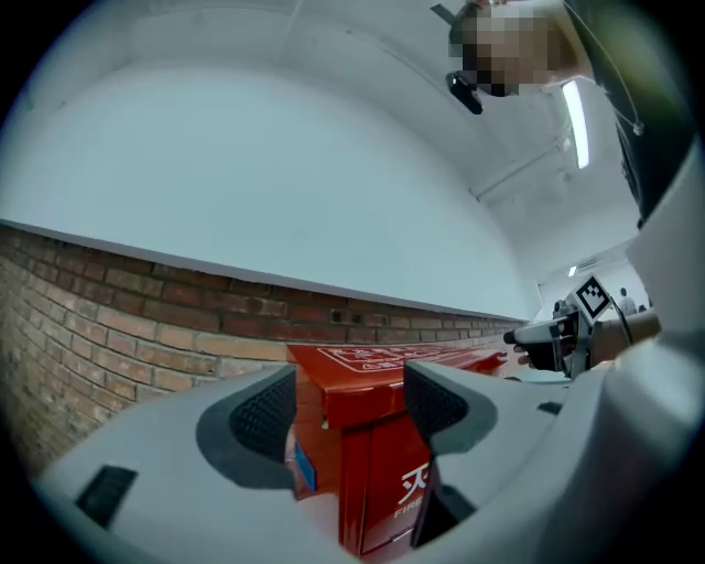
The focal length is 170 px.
How much farther into the scene does the spot at x=440, y=152 lie than the spot at x=250, y=224? -> 43 in
Is it the spot at x=379, y=159 or the spot at x=258, y=228 that's closer to the camera? -> the spot at x=258, y=228
Could you estimate how far the spot at x=388, y=192 is from the camera? -> 25 in
From this vantage point, how far off is the spot at x=249, y=364? -> 14 in
In this picture, how far from the camera is the spot at x=226, y=173? -> 13 in
What's the length of the vector from the spot at x=388, y=192 to the spot at x=379, y=159? -> 9 in
